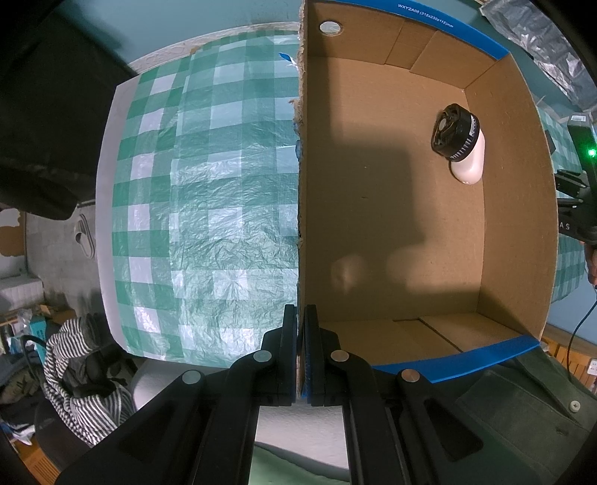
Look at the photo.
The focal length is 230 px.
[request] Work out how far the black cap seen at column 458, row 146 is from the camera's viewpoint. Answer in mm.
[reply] Close to 156 millimeters.
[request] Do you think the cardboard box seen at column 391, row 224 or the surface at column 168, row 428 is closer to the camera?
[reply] The surface at column 168, row 428 sits closer.
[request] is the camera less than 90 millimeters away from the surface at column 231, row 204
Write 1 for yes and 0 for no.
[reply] 0
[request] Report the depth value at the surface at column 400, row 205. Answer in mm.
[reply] Depth: 202 millimeters.
